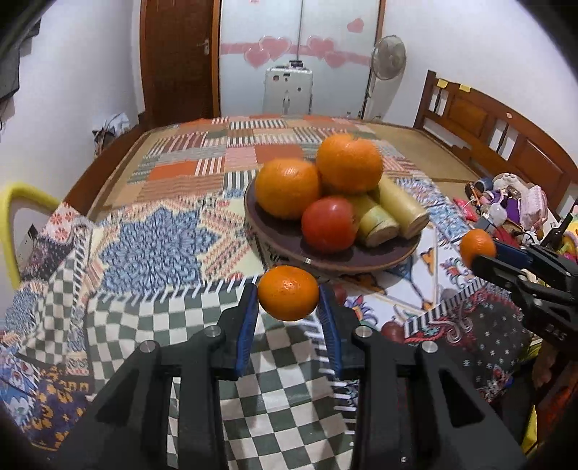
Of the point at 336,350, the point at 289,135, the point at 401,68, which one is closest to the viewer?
the point at 336,350

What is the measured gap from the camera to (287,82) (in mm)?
1390

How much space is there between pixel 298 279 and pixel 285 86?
1.72 m

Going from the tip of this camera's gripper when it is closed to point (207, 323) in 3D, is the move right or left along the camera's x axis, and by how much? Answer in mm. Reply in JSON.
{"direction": "left", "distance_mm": 63}

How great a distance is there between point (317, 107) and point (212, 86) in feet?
3.33

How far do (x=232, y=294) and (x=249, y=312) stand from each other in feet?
0.28

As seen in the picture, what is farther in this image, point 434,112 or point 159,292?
point 434,112

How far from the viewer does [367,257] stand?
0.618ft

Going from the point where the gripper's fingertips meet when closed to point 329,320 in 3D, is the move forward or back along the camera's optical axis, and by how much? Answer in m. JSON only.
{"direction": "back", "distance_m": 0.042}

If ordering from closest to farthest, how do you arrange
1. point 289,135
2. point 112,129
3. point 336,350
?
point 336,350
point 289,135
point 112,129

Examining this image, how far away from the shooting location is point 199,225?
0.23 metres

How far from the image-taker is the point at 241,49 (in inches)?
54.55

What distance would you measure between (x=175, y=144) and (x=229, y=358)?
1004mm

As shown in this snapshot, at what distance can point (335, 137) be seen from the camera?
0.18m

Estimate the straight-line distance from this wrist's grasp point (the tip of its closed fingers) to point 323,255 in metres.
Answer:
0.06

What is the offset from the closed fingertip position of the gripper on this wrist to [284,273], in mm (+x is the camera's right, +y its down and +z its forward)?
(-3, -14, -15)

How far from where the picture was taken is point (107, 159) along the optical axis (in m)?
0.61

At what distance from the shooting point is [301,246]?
0.634 feet

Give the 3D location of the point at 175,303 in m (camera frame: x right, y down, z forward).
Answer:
(-0.095, 0.058, 0.160)

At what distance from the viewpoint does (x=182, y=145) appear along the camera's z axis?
821 mm

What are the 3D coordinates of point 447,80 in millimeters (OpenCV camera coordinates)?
(1099, -1066, 968)

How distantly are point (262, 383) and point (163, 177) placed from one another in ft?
2.34

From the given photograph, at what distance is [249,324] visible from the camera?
8.9cm

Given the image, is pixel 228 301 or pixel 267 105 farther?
pixel 267 105

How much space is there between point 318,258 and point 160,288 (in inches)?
5.55

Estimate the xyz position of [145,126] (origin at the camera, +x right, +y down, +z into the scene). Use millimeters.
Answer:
(-820, -605, 954)

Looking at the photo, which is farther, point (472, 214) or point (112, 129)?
point (112, 129)
